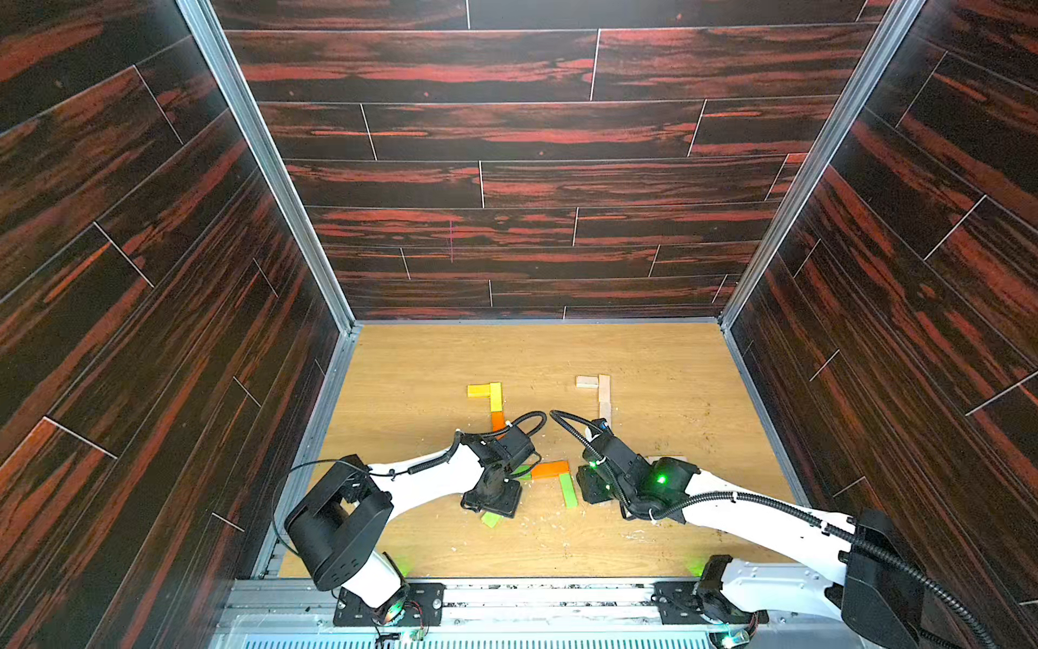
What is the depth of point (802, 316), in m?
0.928
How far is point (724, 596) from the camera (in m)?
0.625
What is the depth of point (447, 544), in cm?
82.3
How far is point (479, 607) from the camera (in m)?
0.759
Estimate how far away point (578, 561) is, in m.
0.801
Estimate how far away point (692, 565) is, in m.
0.799
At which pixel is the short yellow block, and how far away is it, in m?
(476, 391), 1.035 m
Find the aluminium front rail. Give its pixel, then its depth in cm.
(480, 614), 74.0 cm
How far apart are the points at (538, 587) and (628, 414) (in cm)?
46.1
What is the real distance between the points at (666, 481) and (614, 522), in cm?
33.2
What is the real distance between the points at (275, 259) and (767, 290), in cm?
123.2
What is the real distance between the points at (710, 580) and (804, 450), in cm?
46.2
